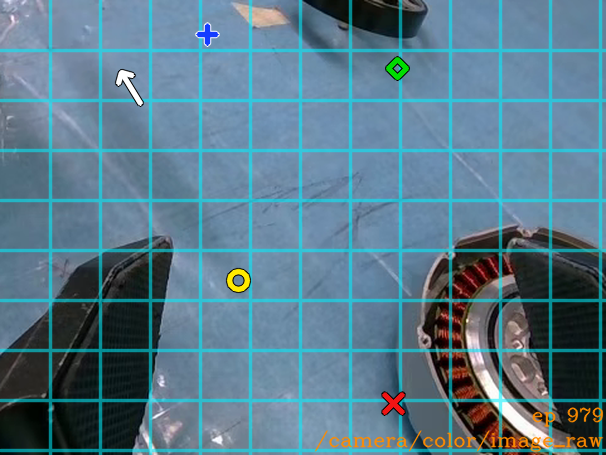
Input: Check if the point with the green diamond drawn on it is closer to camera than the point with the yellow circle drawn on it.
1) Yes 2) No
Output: 2
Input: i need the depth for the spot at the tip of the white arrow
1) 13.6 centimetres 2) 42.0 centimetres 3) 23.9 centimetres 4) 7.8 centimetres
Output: 3
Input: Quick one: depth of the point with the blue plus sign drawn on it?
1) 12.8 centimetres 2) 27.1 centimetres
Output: 2
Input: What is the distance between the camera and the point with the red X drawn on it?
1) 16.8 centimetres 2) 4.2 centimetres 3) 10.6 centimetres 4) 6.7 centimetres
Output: 1
